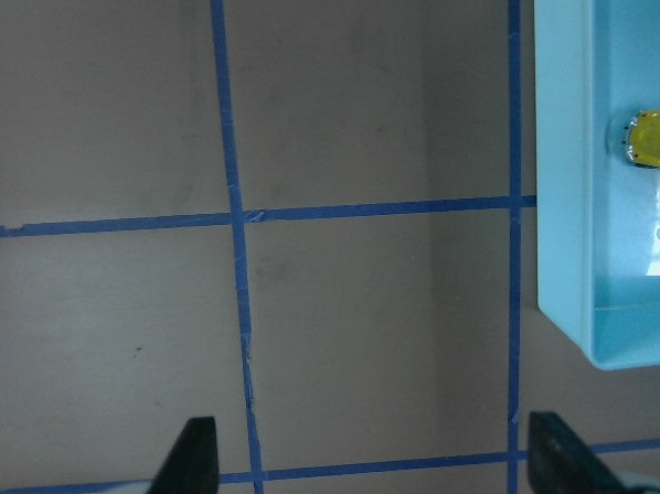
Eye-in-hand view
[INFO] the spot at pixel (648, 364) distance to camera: 360 mm
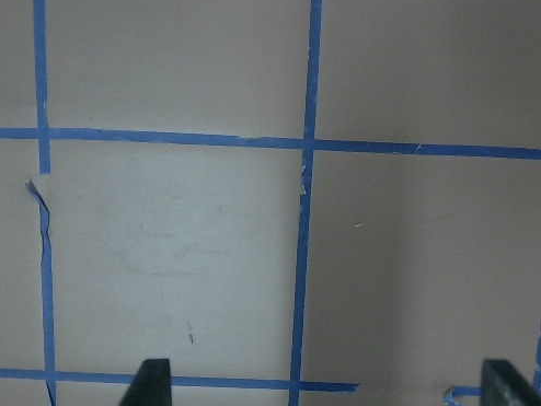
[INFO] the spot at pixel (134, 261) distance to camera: 487 mm
